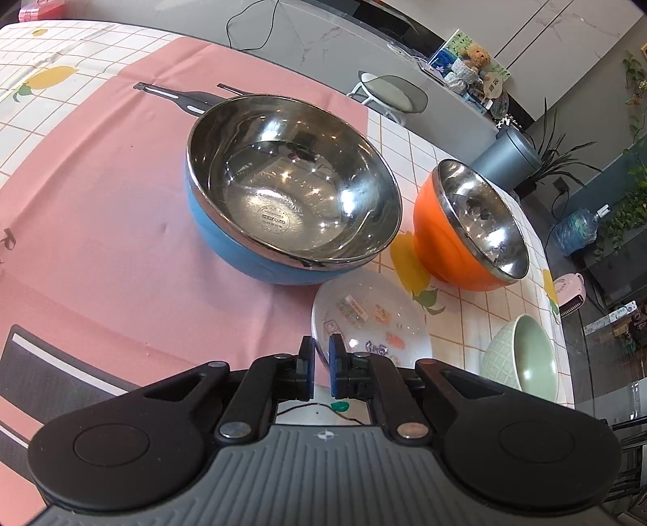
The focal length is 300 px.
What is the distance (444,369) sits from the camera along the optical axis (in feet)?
0.295

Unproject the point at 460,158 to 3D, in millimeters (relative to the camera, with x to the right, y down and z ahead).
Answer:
(703, -578, 1372)

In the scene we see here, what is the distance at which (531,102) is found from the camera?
3.949 feet

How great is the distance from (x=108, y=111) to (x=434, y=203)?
282 millimetres

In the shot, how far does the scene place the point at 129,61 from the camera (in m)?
0.220

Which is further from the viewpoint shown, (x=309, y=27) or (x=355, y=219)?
(x=309, y=27)

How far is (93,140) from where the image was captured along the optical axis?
16.6 cm

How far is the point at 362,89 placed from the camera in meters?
1.053

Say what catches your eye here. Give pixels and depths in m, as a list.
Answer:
- pink cloth mat (101, 227): 0.148 m

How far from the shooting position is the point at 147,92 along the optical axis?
8.30 inches

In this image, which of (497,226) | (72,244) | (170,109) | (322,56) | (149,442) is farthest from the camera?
(322,56)

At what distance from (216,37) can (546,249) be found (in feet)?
7.324

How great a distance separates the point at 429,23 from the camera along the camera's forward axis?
3.359 feet

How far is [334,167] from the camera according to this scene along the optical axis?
0.187m

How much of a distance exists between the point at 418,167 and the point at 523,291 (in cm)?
21.7

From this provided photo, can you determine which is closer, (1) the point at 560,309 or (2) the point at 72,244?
(2) the point at 72,244

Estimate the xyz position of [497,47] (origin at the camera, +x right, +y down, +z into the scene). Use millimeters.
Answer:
(876, -1123, 1020)

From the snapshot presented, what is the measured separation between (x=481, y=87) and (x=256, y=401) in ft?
5.428
